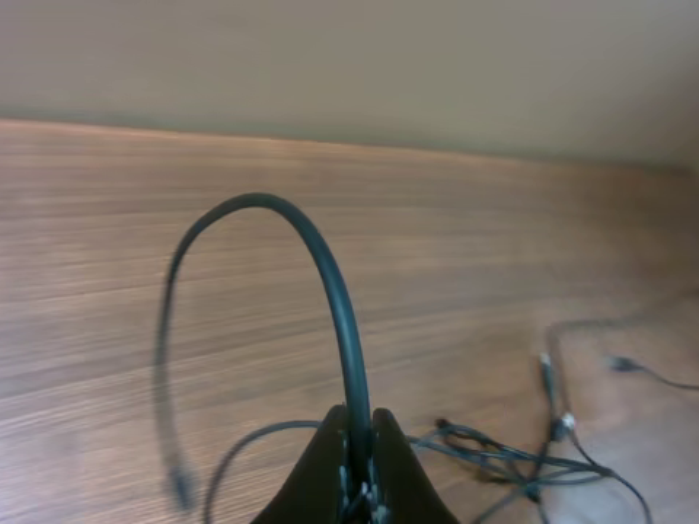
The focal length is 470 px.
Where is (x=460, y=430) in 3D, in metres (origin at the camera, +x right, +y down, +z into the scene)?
(0.099, 0.150, 0.416)

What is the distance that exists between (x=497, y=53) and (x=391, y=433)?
0.545 m

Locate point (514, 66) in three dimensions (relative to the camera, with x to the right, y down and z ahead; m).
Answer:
(0.196, -0.233, 0.552)

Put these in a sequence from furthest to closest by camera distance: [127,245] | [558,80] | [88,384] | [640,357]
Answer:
[558,80], [640,357], [127,245], [88,384]

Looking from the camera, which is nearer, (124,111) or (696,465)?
(124,111)

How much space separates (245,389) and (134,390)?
78mm

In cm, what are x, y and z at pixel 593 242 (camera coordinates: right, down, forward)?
(34.5, -2.8, 65.4)

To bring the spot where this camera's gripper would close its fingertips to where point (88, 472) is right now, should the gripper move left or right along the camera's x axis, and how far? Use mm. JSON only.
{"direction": "left", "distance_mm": 168}

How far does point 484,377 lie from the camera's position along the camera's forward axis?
0.456 m

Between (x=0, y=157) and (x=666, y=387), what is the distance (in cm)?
72.4

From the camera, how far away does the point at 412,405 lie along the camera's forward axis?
0.412m

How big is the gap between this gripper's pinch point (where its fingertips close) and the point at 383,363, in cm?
33.5

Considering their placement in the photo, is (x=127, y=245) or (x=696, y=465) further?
(x=696, y=465)

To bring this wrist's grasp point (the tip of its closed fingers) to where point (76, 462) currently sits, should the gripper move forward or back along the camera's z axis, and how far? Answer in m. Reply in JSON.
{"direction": "forward", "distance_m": 0.207}

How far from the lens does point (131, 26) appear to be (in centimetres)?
39.2

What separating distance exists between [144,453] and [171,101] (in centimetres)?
32.1

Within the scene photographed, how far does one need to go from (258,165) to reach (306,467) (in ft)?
1.496

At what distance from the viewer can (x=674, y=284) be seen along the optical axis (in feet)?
2.219

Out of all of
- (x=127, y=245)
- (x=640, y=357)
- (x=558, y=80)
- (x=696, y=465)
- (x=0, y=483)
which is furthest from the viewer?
(x=558, y=80)

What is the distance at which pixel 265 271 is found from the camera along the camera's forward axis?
1.413 feet

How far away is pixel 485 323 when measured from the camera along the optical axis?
49.4cm

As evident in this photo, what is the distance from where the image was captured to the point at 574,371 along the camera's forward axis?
0.506m

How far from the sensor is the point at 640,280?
64.7 cm

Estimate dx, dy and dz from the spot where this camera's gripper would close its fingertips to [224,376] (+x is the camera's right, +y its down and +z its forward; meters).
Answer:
(-0.098, 0.054, 0.271)

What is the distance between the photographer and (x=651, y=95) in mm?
679

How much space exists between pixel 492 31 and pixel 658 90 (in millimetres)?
349

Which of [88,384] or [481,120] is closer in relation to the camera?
[88,384]
